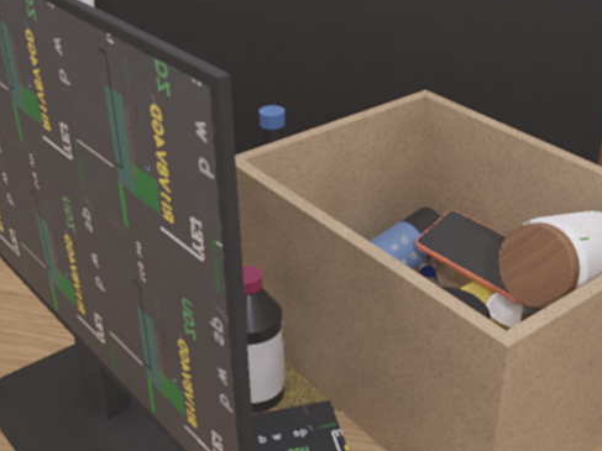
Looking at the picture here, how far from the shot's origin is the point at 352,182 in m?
1.046

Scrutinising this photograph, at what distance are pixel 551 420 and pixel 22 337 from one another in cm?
61.4

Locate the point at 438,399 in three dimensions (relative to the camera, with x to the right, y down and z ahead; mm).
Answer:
(121, 154, 753)

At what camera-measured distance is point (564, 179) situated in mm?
925

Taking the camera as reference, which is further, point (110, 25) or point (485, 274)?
point (485, 274)

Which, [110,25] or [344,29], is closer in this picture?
[110,25]

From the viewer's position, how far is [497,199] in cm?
101.9

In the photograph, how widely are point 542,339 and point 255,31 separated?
830mm

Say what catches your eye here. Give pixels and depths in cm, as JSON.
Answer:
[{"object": "jar", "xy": [560, 255], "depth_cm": 78.5}, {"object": "monitor", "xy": [97, 225], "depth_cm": 68.8}]

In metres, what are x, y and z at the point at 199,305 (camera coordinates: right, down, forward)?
(-0.069, 0.055, 0.585)

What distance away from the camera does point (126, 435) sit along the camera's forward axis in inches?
34.27

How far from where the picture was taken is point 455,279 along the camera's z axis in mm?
1098

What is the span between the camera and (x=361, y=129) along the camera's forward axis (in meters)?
1.016

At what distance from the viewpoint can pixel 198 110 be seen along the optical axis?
490mm

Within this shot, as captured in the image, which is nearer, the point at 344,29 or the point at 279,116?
the point at 279,116

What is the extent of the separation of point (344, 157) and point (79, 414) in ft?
1.361

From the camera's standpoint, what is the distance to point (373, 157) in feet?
3.448

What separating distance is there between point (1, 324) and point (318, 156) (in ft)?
1.431
